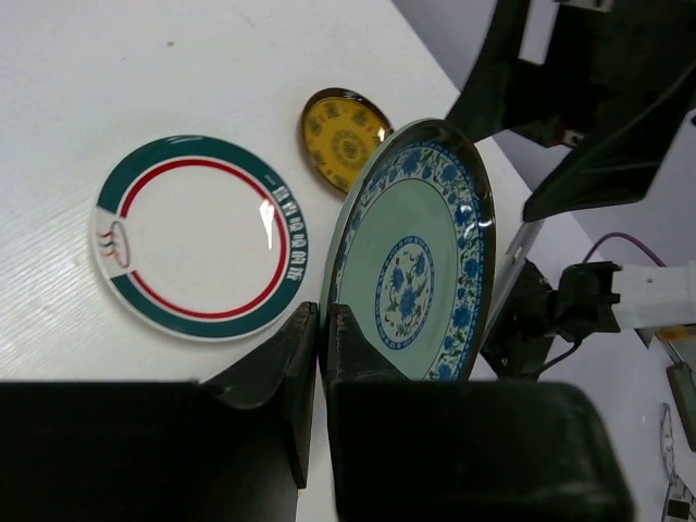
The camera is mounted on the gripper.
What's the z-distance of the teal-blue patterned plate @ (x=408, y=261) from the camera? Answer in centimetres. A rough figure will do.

20 centimetres

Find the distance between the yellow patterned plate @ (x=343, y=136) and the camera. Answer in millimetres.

536 millimetres

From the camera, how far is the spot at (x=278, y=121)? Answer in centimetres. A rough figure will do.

49 centimetres

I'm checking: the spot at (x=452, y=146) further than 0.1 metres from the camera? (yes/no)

Yes

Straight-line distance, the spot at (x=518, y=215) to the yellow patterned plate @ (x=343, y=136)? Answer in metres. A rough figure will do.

0.35 metres

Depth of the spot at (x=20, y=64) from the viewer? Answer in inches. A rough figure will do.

14 inches

